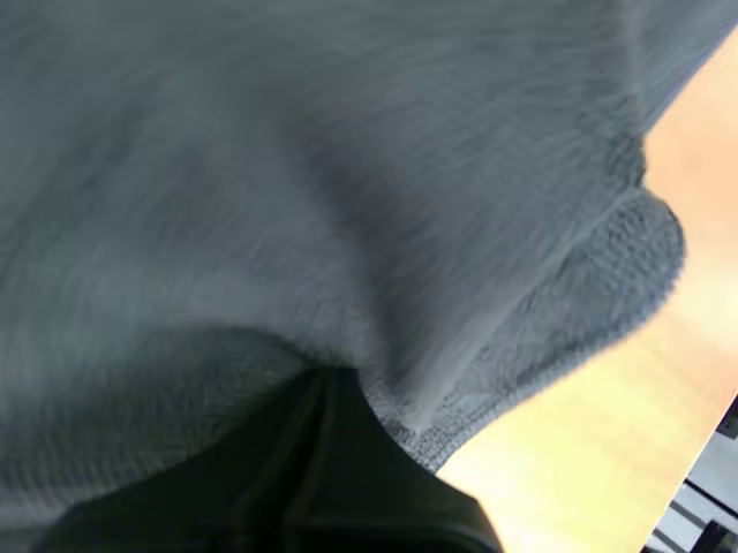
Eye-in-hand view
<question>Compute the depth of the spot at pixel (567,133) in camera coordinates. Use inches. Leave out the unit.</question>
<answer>4.6</answer>
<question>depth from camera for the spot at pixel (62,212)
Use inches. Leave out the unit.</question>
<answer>3.3</answer>
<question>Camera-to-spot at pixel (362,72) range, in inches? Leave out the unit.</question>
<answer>3.9</answer>
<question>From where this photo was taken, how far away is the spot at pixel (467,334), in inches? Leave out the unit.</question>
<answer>4.6</answer>
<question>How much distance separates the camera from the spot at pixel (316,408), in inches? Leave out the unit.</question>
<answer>3.6</answer>
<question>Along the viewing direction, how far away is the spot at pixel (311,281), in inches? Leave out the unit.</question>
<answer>4.2</answer>
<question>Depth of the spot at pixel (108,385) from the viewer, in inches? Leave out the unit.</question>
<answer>3.7</answer>
